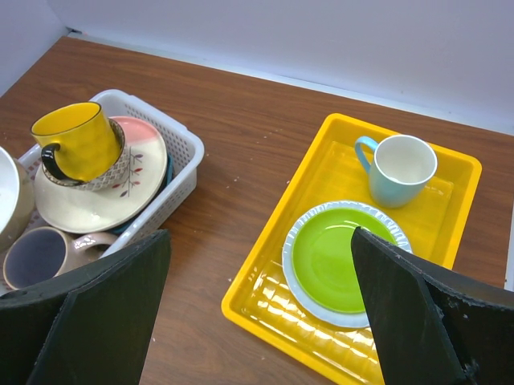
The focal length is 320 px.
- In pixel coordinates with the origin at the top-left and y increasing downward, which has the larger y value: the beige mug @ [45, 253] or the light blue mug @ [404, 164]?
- The beige mug.
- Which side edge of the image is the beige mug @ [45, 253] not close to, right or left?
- Right.
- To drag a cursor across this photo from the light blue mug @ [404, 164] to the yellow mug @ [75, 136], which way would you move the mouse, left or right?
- Left.
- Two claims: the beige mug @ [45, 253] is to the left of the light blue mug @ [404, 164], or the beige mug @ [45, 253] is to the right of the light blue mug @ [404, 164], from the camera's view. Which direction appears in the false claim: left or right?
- Right.
